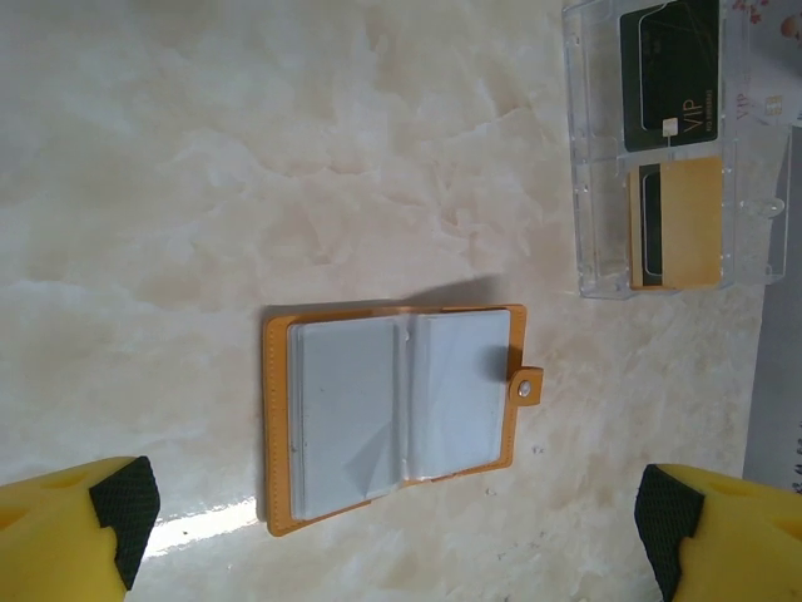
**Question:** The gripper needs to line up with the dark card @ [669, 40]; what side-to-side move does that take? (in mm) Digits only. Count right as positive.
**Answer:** 174

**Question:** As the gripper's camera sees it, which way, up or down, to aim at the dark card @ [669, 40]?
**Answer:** up

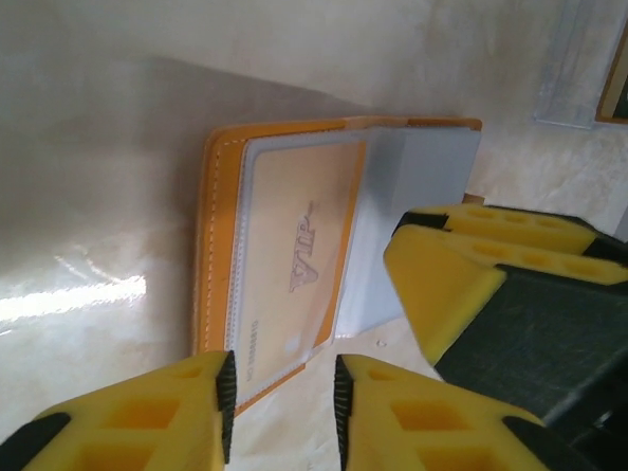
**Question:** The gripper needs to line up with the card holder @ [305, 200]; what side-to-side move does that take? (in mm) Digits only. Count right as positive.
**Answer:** 6

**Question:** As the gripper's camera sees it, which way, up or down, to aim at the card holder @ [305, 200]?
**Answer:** up

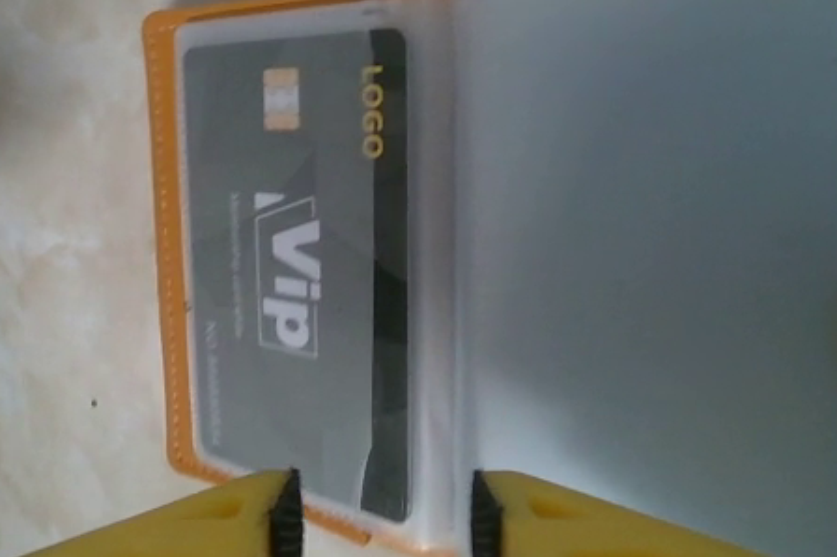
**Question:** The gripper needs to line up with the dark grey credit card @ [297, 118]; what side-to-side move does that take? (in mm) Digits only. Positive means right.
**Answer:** -16

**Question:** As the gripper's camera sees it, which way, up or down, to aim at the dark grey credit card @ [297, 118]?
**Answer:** up

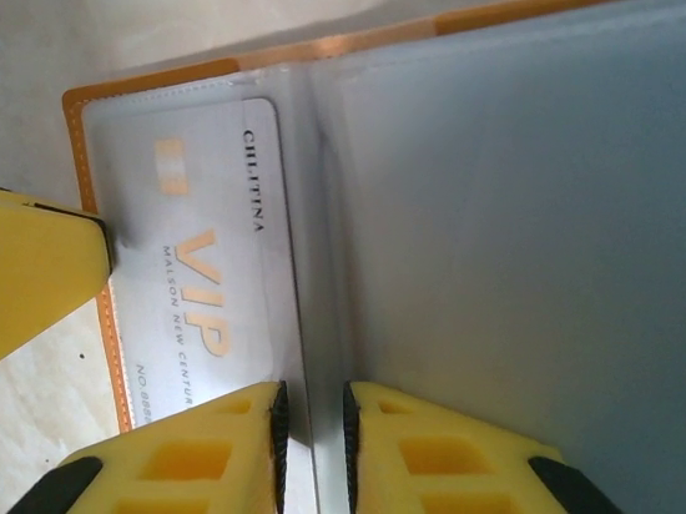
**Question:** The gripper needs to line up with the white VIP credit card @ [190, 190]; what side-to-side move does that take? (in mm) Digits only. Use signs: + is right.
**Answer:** -25

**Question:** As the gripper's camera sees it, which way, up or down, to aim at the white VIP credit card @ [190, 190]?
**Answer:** up

